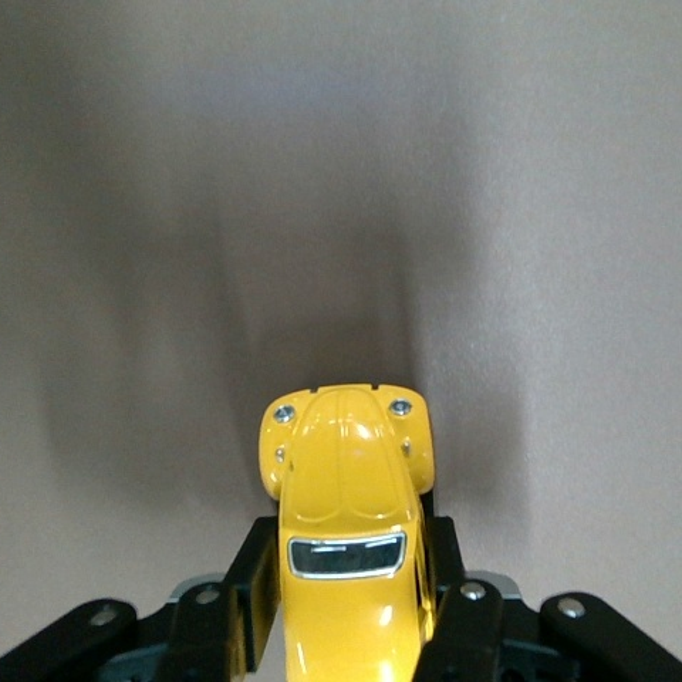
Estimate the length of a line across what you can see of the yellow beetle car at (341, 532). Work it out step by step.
Real size ≈ 3.5 cm
Endpoints: (279, 532), (422, 532)
Size in the image = 422 − 279 = 143 px
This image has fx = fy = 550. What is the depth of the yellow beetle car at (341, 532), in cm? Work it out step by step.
Depth = focal length × real size ÷ size in the image = 550 × 3.5 ÷ 143 = 13.5 cm
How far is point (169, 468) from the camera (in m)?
0.16
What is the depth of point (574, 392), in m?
0.16
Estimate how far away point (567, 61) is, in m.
0.15
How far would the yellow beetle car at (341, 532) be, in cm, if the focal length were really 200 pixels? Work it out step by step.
Depth = focal length × real size ÷ size in the image = 200 × 3.5 ÷ 143 = 4.9 cm
